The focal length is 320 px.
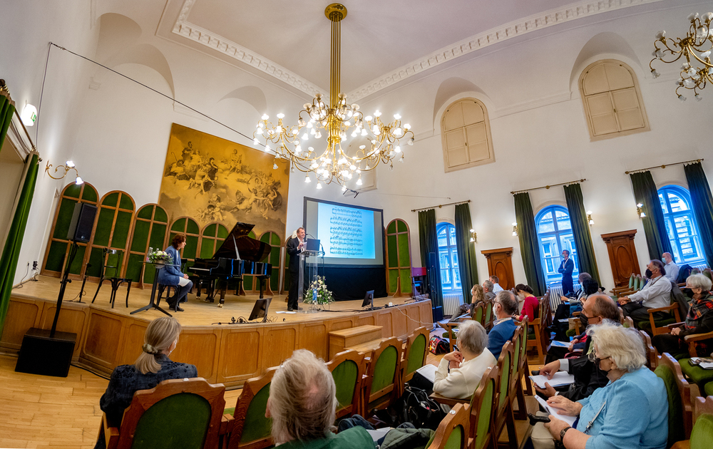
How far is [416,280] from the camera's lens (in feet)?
30.8

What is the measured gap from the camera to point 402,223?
1060 cm

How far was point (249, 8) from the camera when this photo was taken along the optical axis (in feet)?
24.6

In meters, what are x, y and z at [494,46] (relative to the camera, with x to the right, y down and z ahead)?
(3.88, -5.01, 8.94)

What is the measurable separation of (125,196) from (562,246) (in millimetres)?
11015

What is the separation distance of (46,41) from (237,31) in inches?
215

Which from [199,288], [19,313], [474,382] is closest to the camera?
[474,382]

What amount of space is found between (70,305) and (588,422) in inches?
213

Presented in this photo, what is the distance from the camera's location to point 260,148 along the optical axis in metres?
9.63

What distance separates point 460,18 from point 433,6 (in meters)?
0.93

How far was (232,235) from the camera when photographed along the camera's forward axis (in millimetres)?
5703

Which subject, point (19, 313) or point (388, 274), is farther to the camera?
point (388, 274)

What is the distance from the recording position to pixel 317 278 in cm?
600

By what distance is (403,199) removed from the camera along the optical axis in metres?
11.1

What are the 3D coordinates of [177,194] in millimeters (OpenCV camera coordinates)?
(-4477, -742, 7957)

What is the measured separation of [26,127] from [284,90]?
766cm

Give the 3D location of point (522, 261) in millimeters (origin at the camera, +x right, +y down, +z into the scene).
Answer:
(4562, 1010, 8734)

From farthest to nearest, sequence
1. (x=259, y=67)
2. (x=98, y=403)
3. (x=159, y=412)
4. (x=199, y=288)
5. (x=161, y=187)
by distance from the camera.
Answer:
(x=259, y=67)
(x=161, y=187)
(x=199, y=288)
(x=98, y=403)
(x=159, y=412)

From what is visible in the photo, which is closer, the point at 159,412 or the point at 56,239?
the point at 159,412

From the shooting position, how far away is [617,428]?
4.72 feet

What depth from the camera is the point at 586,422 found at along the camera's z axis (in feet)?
5.54

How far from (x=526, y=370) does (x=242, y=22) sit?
9.27 m

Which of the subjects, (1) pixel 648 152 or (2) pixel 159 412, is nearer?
(2) pixel 159 412
